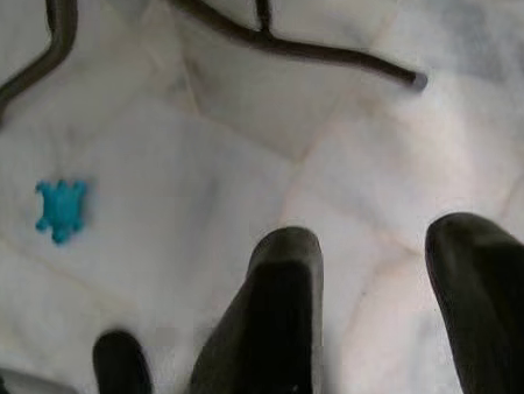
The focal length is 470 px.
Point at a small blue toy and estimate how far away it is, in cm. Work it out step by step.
Pixel: (61, 208)
Edge pixels: (61, 180), (61, 244)
Apparent span = 244 - 180 = 64 px
Physical span ≈ 9.0 cm
Distance = focal length · physical span / apparent span = 470 · 9.0 / 64 = 66.1 cm
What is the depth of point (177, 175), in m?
0.669
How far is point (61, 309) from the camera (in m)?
0.658
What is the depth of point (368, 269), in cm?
65.4
